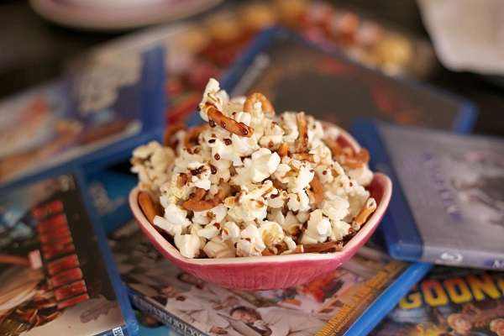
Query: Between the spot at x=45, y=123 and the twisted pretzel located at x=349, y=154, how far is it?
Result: 9.3 inches
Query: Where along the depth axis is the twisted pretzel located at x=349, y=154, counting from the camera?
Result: 18.0 inches
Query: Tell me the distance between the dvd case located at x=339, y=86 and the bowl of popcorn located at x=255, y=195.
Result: 8.6 inches
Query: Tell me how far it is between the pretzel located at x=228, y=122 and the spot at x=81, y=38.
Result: 14.0 inches
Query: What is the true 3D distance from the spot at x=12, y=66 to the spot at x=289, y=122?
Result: 13.4 inches
